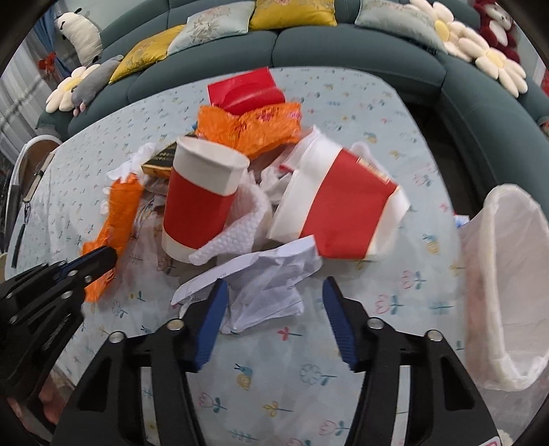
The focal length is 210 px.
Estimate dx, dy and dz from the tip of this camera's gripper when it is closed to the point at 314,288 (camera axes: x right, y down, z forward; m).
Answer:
(0.028, 0.007, 0.025)

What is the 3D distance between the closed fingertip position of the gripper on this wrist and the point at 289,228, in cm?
4.0

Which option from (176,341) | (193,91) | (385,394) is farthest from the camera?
(193,91)

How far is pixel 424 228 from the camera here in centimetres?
15.9

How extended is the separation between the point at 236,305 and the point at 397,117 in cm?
29.5

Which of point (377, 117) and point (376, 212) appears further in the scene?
point (377, 117)

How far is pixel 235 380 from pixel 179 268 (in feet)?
0.349

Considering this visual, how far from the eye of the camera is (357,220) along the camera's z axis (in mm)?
134

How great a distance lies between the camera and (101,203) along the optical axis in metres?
0.233

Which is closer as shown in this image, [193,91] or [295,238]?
[295,238]

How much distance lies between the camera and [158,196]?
0.204 metres

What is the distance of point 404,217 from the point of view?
167 millimetres

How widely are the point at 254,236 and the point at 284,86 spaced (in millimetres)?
278

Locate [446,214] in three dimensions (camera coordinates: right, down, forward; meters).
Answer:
(0.168, -0.016, 0.161)

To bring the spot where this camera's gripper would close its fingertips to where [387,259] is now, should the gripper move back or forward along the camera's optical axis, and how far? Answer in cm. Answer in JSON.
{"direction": "forward", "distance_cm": 2.5}

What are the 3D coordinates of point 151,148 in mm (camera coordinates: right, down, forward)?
(-168, -110, 235)

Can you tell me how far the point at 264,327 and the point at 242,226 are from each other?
0.077 metres

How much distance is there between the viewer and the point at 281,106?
19.7 cm

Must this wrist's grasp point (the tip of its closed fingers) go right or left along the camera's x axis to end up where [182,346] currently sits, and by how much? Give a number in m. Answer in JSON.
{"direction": "left", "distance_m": 0.036}

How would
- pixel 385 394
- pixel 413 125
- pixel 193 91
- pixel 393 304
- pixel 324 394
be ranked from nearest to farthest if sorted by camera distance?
pixel 385 394, pixel 324 394, pixel 393 304, pixel 413 125, pixel 193 91

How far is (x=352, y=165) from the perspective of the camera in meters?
0.133

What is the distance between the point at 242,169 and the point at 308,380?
151 millimetres

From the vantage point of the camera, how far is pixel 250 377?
0.426 ft

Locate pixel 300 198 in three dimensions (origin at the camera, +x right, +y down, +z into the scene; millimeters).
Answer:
(16, -21, 136)

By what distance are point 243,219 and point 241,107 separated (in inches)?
7.15

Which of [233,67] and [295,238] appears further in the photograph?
[233,67]

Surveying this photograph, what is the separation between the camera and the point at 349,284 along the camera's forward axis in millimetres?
151
